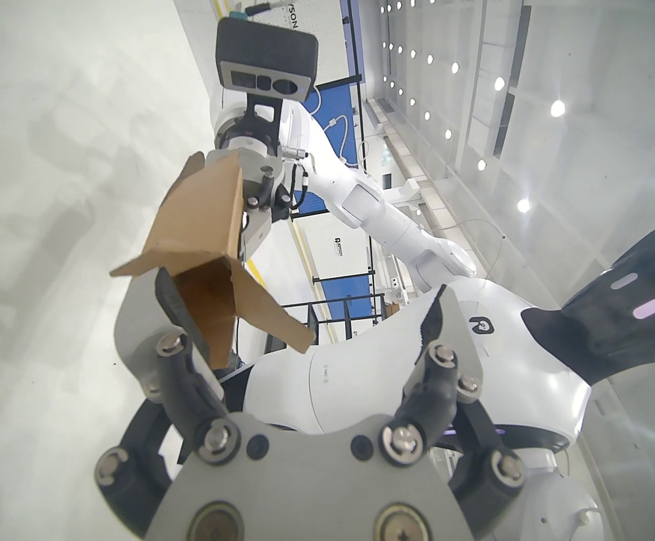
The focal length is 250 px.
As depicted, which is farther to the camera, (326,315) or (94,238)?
(326,315)

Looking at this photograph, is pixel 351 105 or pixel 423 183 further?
pixel 423 183

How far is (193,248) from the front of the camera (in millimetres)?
131

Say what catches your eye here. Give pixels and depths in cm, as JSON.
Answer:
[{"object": "carton", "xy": [204, 221], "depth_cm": 14.7}]

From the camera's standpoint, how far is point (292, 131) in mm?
320

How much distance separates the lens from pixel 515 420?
1.024ft

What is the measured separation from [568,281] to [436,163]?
3605mm

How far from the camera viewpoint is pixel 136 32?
340 mm

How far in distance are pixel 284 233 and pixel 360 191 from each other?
2799mm

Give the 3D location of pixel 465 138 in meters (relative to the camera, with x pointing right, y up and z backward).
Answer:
(2.887, 2.568, -4.469)

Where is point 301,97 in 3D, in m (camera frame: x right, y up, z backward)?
(-0.009, 0.134, -0.181)

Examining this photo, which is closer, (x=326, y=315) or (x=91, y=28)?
(x=91, y=28)

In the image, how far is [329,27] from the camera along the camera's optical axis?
6.907ft

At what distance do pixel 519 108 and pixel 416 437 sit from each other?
5032 millimetres

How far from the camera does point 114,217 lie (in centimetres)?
29.2

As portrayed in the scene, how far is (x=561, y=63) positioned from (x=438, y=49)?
2718 mm

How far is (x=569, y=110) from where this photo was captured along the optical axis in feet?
8.637

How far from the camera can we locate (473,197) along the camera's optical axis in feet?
14.980
